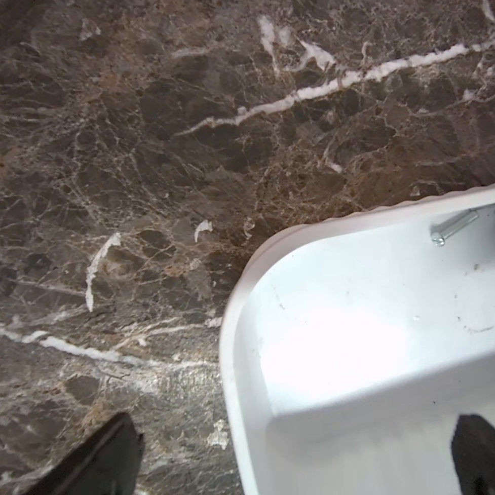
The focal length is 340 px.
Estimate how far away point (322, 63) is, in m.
0.18
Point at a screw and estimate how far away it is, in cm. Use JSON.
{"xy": [438, 236], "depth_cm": 21.6}
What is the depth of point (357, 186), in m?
0.20
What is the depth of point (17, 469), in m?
0.18
